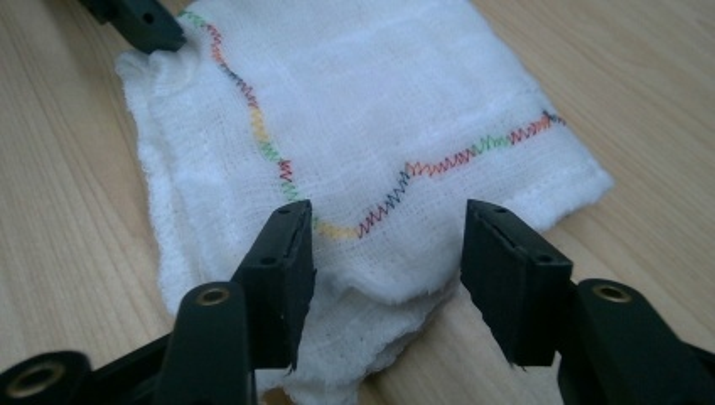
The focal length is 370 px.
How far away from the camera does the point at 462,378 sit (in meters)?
0.110

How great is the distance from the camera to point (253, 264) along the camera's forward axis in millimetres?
64

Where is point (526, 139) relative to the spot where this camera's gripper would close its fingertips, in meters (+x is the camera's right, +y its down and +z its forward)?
(0.045, -0.027, 0.004)

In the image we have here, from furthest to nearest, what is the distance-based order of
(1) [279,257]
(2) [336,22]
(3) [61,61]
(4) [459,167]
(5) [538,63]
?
(5) [538,63]
(3) [61,61]
(2) [336,22]
(4) [459,167]
(1) [279,257]

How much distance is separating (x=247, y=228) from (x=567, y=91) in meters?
0.159

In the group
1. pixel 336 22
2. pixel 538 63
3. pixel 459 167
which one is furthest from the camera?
pixel 538 63

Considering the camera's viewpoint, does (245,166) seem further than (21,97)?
No

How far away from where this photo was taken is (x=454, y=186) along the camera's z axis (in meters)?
0.096

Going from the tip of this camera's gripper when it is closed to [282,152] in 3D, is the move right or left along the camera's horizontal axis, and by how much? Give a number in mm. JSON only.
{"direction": "left", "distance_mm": 29}

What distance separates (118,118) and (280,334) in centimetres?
12.1

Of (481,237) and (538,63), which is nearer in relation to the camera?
(481,237)

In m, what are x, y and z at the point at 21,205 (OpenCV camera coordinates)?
(-0.112, 0.001, 0.121)

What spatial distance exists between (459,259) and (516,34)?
0.146 m

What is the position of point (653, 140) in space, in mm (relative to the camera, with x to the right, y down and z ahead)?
(131, -27, 161)

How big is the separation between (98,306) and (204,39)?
9.0cm

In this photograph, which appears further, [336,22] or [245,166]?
[336,22]

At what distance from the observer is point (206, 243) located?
0.298ft

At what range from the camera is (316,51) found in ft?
0.395

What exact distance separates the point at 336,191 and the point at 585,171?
84 millimetres

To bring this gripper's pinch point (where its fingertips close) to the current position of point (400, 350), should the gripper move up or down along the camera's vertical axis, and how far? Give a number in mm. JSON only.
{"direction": "down", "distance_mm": 37}

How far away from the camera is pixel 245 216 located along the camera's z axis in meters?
0.093

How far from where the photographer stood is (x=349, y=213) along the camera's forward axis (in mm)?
93

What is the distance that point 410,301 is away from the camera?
0.292ft

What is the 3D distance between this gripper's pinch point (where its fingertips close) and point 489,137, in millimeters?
43

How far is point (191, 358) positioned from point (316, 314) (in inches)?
1.54

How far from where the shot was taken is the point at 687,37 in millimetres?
197

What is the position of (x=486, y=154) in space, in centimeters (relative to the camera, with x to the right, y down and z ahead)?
(4.0, -1.5, 11.2)
